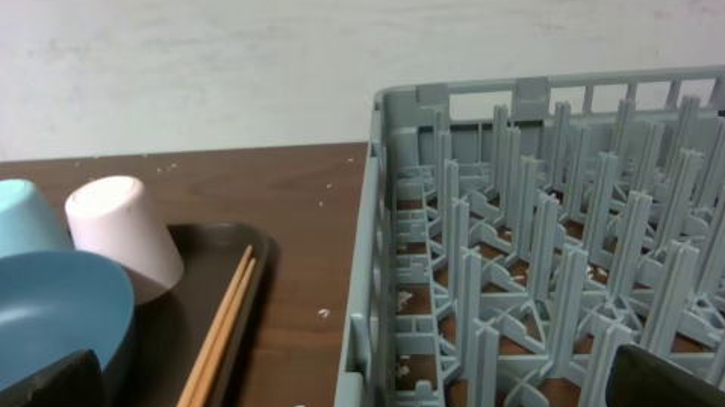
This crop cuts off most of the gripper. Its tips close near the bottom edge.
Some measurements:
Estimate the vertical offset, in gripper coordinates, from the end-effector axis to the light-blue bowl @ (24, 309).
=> 5.7 in down.
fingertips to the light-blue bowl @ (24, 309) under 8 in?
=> No.
